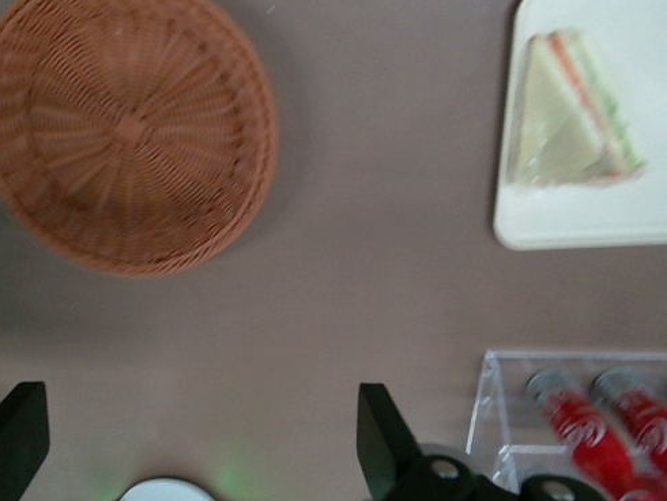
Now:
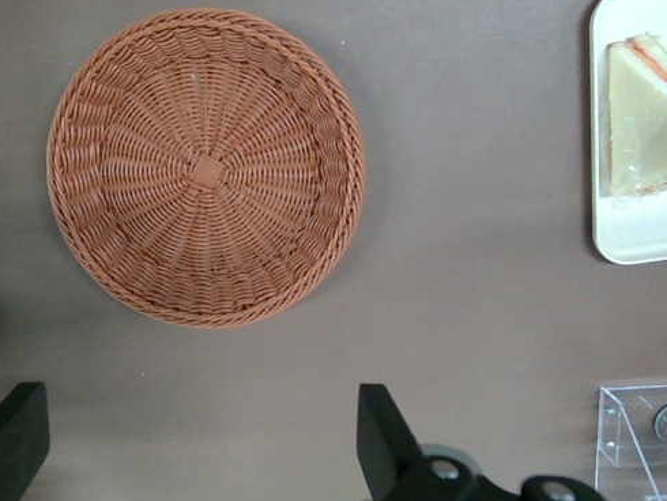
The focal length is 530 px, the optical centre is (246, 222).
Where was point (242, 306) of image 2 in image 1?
[157, 259]
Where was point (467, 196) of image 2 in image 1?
[381, 171]
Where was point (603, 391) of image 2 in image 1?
[488, 356]
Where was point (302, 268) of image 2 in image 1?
[216, 228]
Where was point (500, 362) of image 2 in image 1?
[398, 324]
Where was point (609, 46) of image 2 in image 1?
[531, 39]
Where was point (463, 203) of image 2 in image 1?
[377, 178]
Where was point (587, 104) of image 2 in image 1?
[505, 93]
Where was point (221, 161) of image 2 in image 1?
[145, 118]
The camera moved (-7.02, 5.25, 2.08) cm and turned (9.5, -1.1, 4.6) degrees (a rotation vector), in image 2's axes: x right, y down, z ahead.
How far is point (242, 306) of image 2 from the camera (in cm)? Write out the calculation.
Same point in image 1: (157, 259)
Lens distortion: small
With the camera's turn undone = (157, 259) rotated by (-9.5, 1.1, -4.6) degrees = (172, 356)
Disparity in x = 172 - 242 = -70 px
Pixels from centre = 172 - 246 = -74 px
Depth = (focal length × move right - pixels from centre × move ahead) / disparity = (530 × (-7.02) - (-74) × 2.08) / (-70) = (-3720.6 - (-153.92)) / (-70) = -3566.68 / (-70) = 51.0 cm
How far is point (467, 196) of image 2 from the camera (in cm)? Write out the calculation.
Same point in image 1: (381, 171)
Lens distortion: small
With the camera's turn undone = (381, 171) rotated by (-9.5, 1.1, -4.6) degrees = (390, 248)
Disparity in x = 390 - 467 = -77 px
Pixels from centre = 390 - 246 = 144 px
Depth = (focal length × move right - pixels from centre × move ahead) / disparity = (530 × (-7.02) - 144 × 2.08) / (-77) = (-3720.6 - 299.52) / (-77) = -4020.12 / (-77) = 52.2 cm
